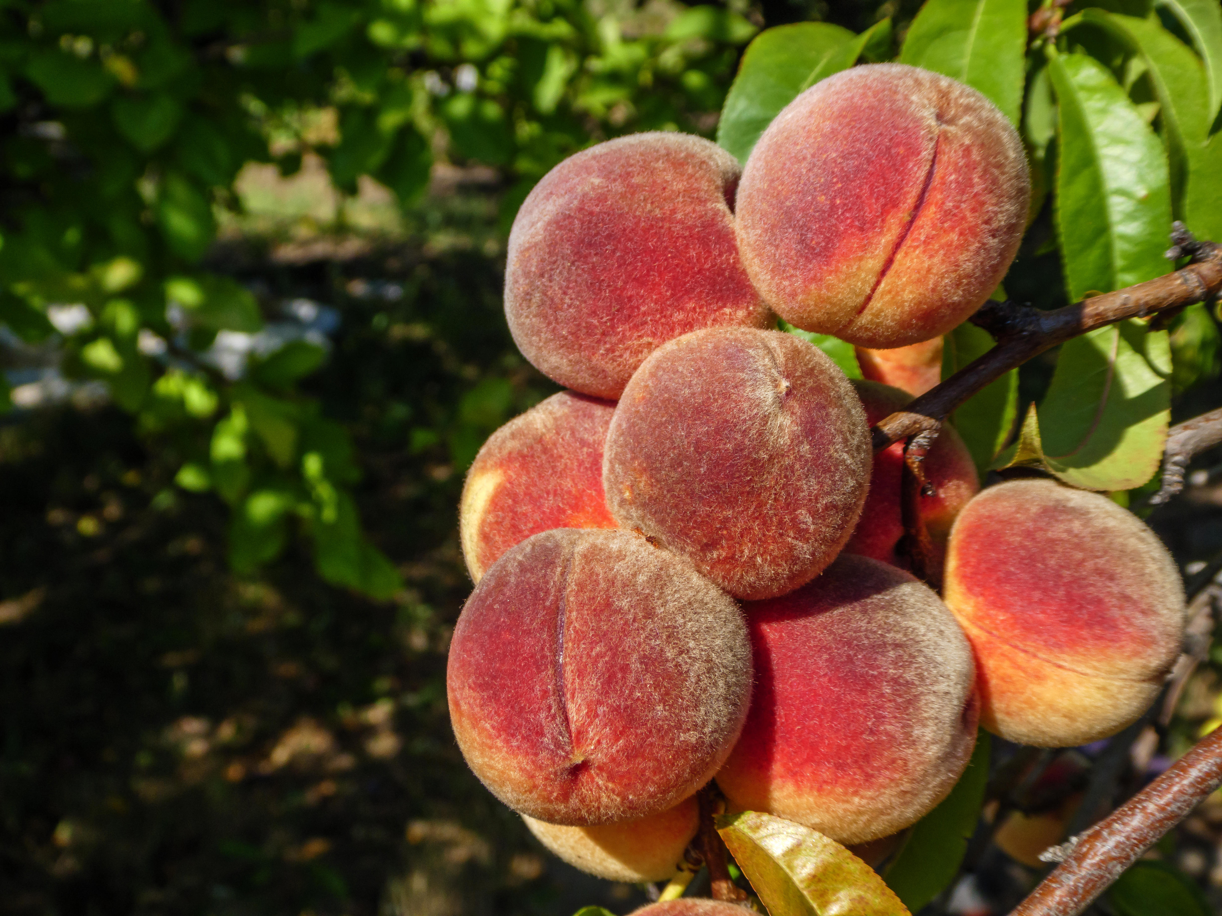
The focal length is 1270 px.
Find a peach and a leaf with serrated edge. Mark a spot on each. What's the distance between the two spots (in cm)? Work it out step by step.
Peach: at (595, 677), depth ~ 25.8 cm
Leaf with serrated edge: at (1107, 181), depth ~ 33.7 cm
Gap across the image ~ 17.9 cm
Depth gap = 33.7 - 25.8 = 7.9 cm
Distance = sqrt(gap across the image**2 + depth gap**2) = sqrt(17.9**2 + 7.9**2) = 19.6 cm
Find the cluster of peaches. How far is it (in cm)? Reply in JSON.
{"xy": [771, 498], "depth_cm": 26.3}
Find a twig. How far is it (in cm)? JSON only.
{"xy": [715, 850], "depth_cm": 29.4}
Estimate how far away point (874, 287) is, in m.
0.273
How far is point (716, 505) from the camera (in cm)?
26.4
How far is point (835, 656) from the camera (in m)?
0.275
